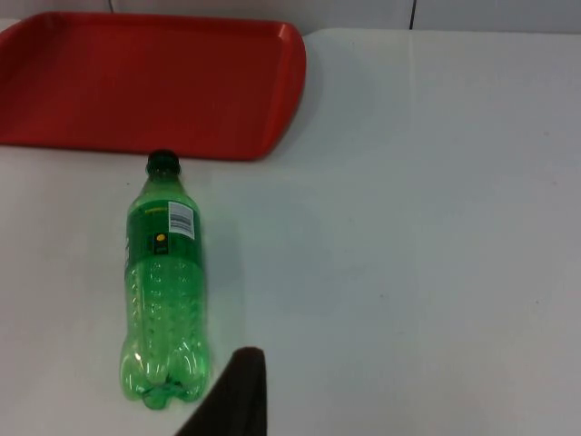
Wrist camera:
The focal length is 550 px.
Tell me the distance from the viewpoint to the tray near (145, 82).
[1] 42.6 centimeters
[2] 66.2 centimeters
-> 2
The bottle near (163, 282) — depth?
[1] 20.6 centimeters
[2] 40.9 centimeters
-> 2
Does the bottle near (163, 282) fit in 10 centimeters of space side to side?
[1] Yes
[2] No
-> 1
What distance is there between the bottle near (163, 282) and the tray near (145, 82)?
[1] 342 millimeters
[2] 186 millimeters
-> 1
